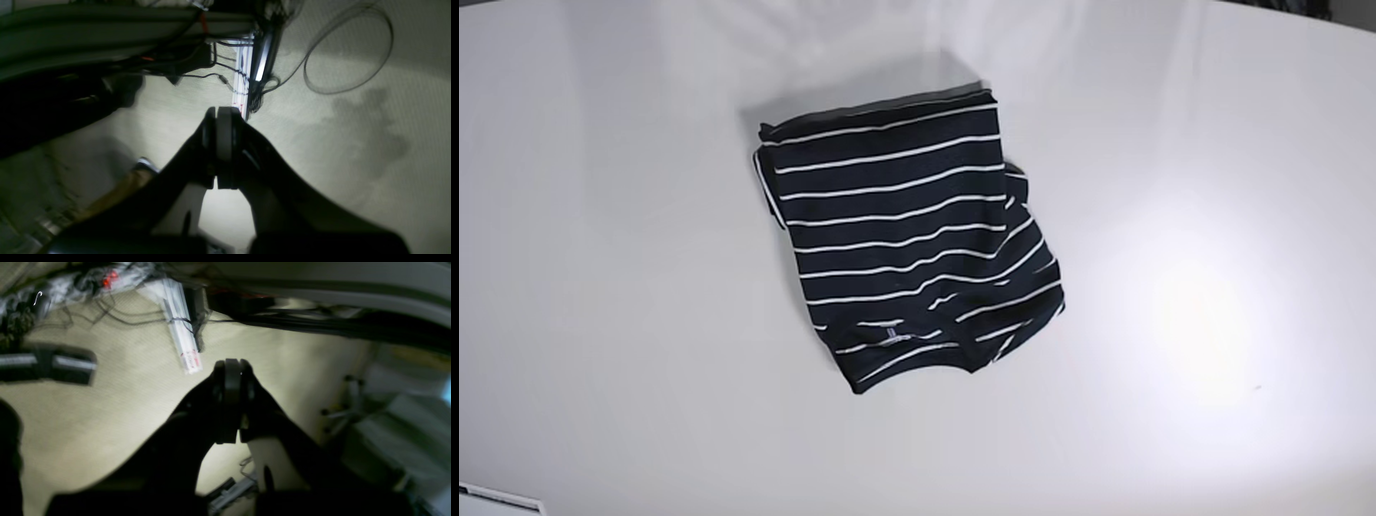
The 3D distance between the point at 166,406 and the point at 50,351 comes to 41 centimetres.
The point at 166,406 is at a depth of 82 centimetres.
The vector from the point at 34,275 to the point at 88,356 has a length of 23 centimetres.
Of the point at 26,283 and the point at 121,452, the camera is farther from the point at 121,452.
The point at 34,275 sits 46 centimetres from the camera.
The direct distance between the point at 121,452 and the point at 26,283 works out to 64 centimetres.
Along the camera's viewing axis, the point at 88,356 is 59 centimetres out.
